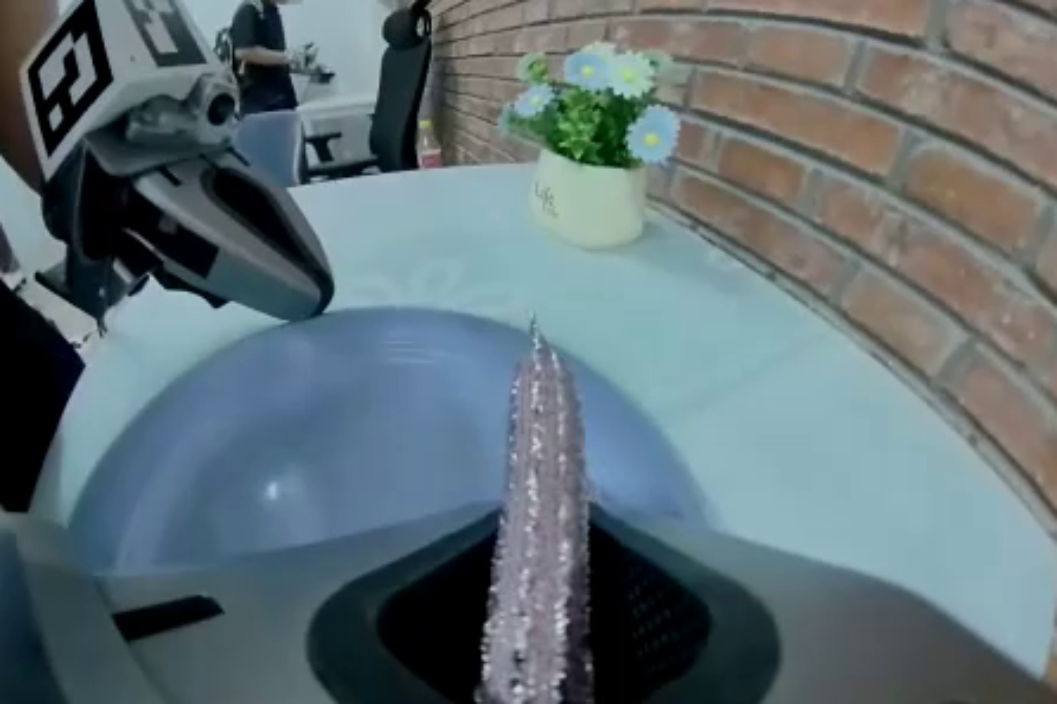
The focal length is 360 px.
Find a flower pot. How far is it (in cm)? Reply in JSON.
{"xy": [591, 207], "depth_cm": 31.1}
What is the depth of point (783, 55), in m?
0.251
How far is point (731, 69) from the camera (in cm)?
30.3
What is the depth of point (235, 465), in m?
0.130
